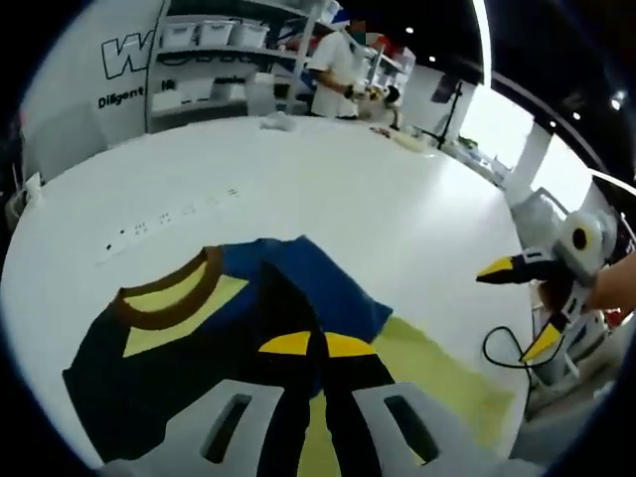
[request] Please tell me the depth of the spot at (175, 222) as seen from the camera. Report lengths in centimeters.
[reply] 24.5 centimeters
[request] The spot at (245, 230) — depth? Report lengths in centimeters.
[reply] 26.7 centimeters
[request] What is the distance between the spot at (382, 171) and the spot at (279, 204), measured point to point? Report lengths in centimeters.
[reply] 35.8 centimeters
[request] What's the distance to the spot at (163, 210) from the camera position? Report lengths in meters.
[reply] 0.255 meters
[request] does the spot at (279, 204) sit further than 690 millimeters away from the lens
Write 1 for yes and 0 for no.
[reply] 0
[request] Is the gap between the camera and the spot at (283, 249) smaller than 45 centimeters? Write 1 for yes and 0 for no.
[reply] 1
